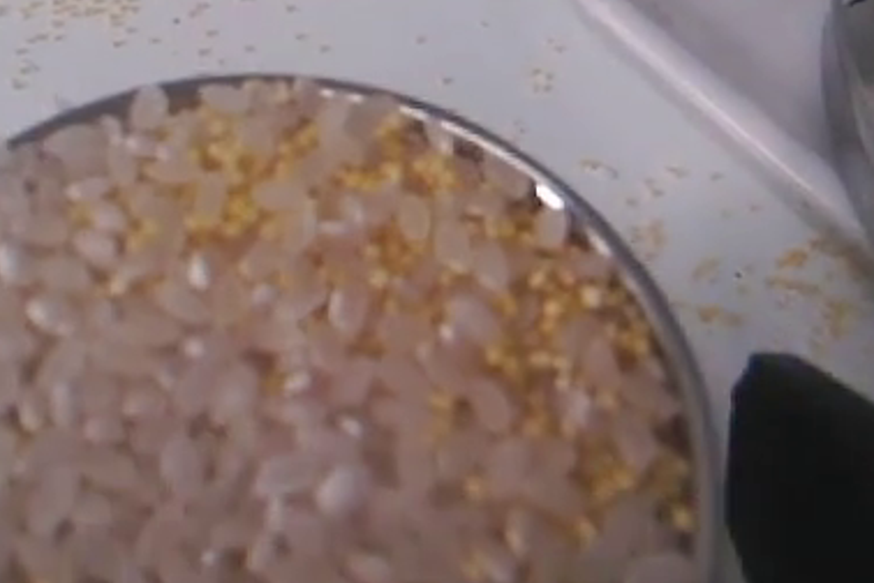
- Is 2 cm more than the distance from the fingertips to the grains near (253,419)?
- no
